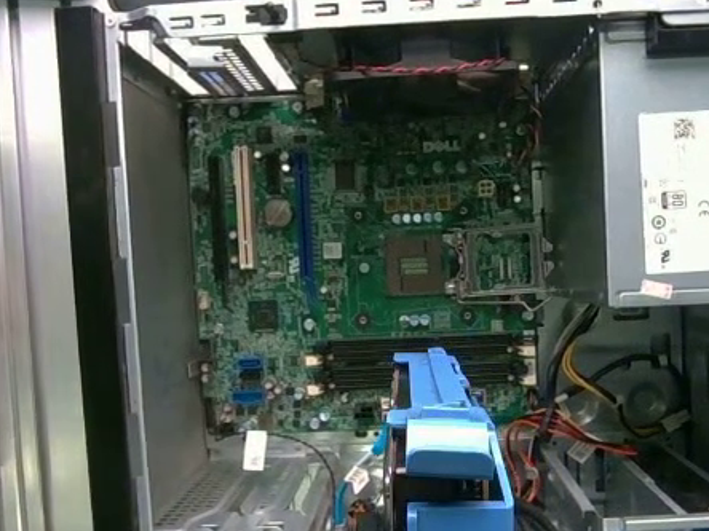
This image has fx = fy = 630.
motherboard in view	1
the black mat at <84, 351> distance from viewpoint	No black mat in view
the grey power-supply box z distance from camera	297 millimetres
